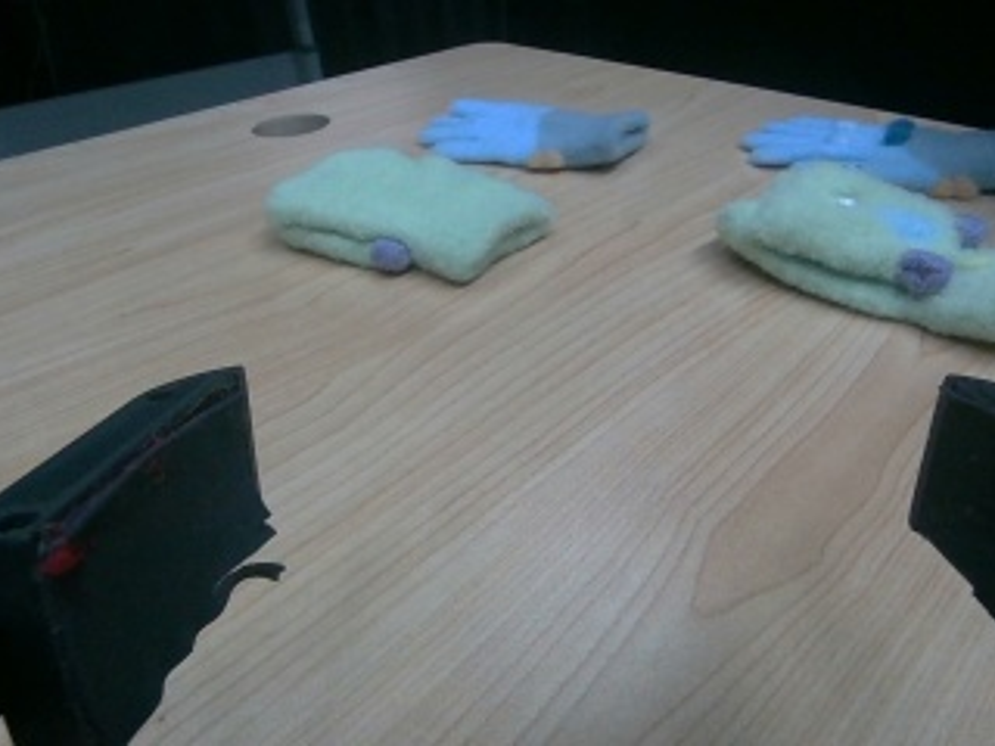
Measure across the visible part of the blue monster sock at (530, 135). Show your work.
True size ≈ 12.8 cm
Edges: (424, 128), (642, 143)
Size in pixels = √((642 − 424)² + (143 − 128)²) = 219 px
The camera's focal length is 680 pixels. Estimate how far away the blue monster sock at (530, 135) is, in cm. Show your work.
Distance from the camera = focal length × true size / size in pixels = 680 × 12.8 / 219 = 39.7 cm
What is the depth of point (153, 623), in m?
0.070
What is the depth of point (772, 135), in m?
0.361
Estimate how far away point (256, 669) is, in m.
0.136
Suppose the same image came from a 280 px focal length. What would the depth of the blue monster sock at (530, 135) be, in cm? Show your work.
Distance from the camera = focal length × true size / size in pixels = 280 × 12.8 / 219 = 16.4 cm
